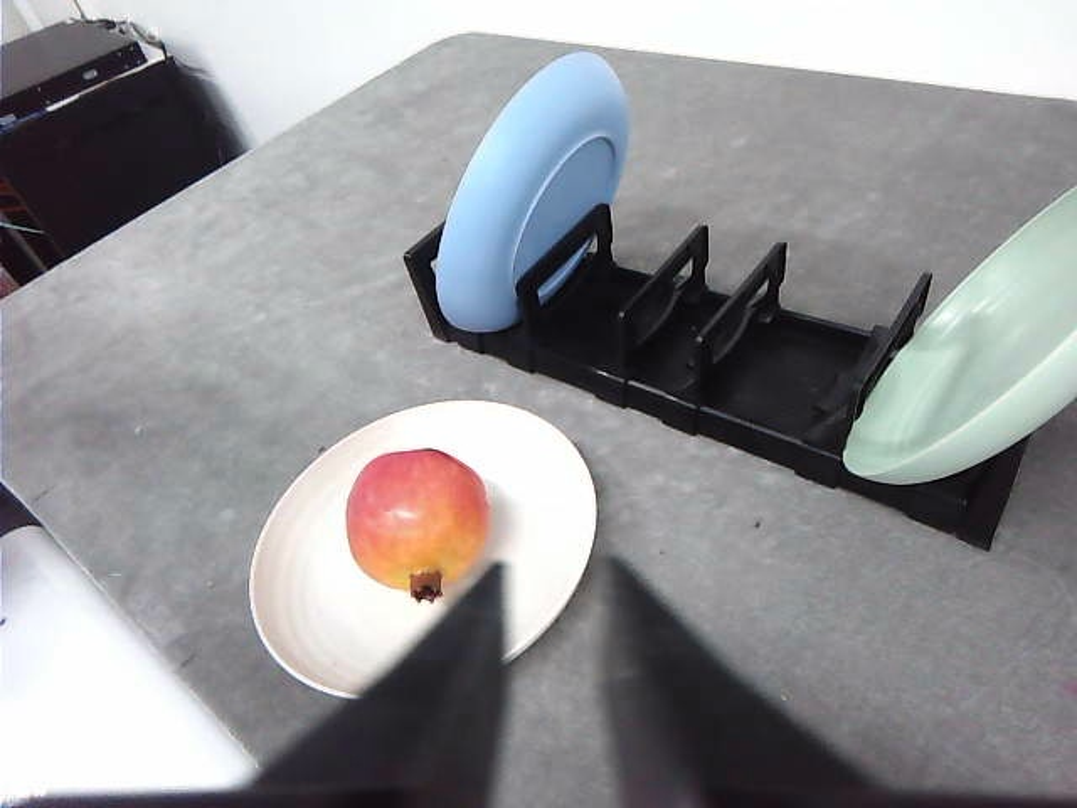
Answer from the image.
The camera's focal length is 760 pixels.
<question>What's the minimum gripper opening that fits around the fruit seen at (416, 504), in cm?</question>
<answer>7.7 cm</answer>
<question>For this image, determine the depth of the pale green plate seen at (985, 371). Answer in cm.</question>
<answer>41.7 cm</answer>
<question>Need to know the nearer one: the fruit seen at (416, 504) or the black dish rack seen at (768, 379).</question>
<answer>The fruit</answer>
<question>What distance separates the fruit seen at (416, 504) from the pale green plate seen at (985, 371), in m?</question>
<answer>0.314 m</answer>
